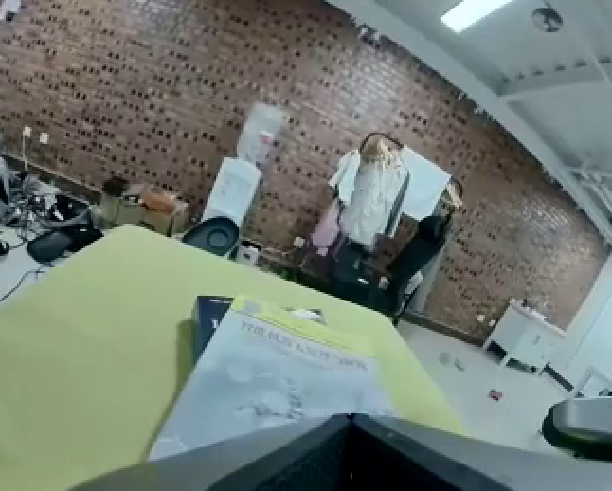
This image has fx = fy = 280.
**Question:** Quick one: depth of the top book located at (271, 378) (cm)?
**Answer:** 23.7 cm

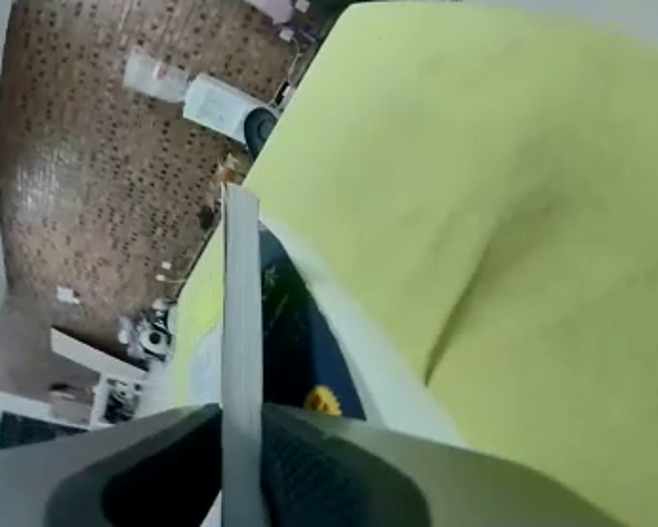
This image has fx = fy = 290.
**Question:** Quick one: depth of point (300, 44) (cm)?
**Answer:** 193.8 cm

